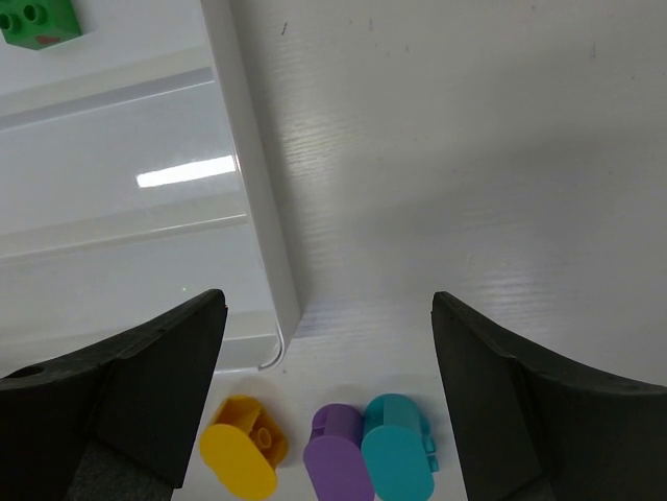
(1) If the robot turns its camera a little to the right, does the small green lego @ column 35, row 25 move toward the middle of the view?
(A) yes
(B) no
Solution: B
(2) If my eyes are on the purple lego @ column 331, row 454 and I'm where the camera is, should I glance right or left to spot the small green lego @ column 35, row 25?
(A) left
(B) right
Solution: A
